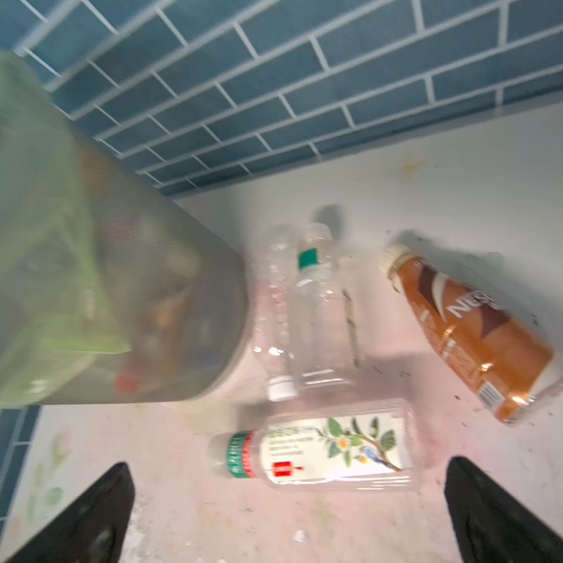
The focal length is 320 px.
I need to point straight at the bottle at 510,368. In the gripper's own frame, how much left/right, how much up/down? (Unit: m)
Aligning the claw with the bottle at 510,368 in the gripper frame takes 0.150 m to the right and 0.047 m down.
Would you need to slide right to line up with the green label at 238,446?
No
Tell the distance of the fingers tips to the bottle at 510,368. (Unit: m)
Roughly 0.188 m.
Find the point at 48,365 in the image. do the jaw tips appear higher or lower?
In the image, the jaw tips appear lower than the point at 48,365.
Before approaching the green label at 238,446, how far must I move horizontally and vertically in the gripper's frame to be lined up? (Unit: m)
Move the gripper 0.043 m to the left and 0.174 m down.
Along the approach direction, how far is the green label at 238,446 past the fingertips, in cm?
I'd say 15.2 cm.
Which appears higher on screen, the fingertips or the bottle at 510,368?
The bottle at 510,368 is higher in the image.
